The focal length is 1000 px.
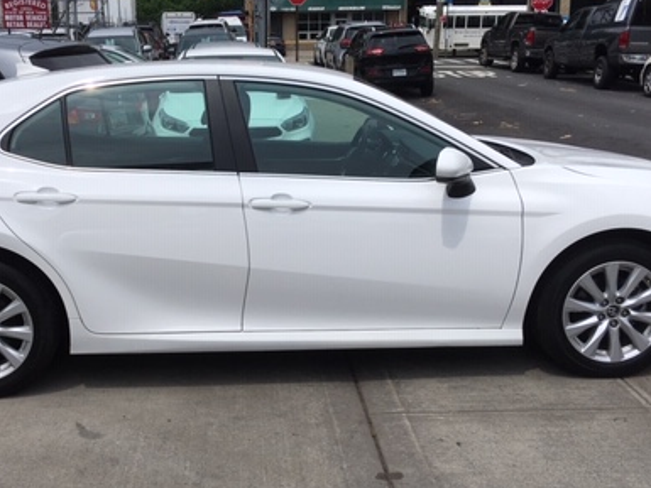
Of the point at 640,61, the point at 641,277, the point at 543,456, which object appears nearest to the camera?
the point at 543,456

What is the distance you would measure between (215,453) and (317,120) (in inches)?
71.2

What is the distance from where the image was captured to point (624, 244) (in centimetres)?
512

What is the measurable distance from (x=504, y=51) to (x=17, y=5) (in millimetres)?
16089

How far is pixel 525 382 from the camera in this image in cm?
519

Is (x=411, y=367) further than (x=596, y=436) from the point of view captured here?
Yes

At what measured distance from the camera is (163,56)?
84.7 ft

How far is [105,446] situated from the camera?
439 cm

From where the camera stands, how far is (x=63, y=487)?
4.01 meters

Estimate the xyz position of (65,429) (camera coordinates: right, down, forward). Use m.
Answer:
(-1.21, 0.87, 4.56)

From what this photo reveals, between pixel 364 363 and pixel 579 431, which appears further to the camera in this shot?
pixel 364 363

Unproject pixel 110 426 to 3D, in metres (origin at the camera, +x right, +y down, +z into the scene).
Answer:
(-1.00, 0.85, 4.60)

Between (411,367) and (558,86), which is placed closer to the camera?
(411,367)

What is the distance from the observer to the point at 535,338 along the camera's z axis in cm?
530

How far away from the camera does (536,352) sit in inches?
222

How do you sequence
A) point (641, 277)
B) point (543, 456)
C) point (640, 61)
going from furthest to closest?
point (640, 61) → point (641, 277) → point (543, 456)

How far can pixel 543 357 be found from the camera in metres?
5.55

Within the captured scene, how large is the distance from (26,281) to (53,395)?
2.02 ft

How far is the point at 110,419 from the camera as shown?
15.4ft

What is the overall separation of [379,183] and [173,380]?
1.49m

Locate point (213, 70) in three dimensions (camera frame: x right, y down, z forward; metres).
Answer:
(-0.57, -0.89, 5.09)

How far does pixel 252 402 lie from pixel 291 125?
4.70 ft

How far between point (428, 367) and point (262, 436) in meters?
1.25
